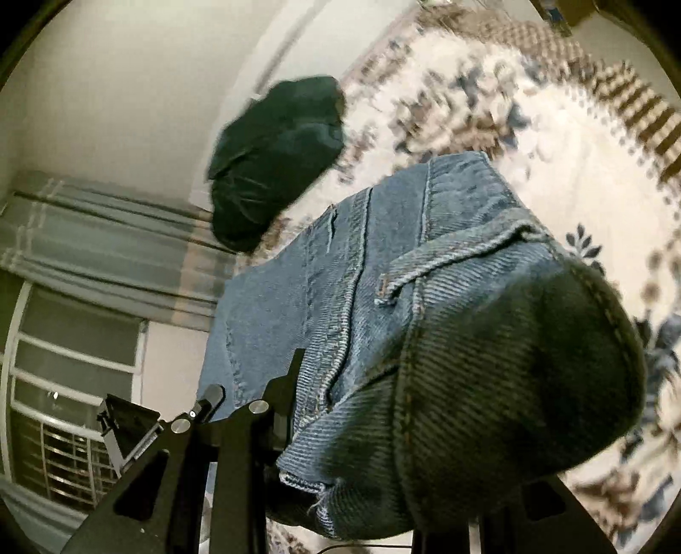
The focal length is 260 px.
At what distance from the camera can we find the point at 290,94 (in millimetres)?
670

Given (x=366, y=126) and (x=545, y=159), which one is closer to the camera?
(x=545, y=159)

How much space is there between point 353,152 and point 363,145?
1.25 inches

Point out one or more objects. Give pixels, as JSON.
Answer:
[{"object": "barred window", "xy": [63, 383]}, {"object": "grey curtain", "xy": [98, 238]}, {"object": "pants", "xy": [340, 272]}]

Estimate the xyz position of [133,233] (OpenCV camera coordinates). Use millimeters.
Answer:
(-1338, -364, 1291)

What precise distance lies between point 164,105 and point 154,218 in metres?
0.798

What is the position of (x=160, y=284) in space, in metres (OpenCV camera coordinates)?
(-1.062, -0.029, 1.307)

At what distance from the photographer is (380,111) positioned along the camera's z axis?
44.6cm

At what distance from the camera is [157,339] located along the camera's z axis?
1.323 meters

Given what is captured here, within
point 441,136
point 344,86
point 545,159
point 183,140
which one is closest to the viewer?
point 545,159

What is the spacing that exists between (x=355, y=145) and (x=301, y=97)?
0.384 metres

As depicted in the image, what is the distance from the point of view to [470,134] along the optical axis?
10.72 inches

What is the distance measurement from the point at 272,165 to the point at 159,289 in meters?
1.076

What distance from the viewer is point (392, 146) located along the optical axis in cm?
40.0

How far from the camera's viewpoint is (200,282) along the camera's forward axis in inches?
58.76

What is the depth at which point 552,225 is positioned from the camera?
0.611ft

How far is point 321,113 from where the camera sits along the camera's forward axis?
665 mm

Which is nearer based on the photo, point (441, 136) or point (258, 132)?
point (441, 136)
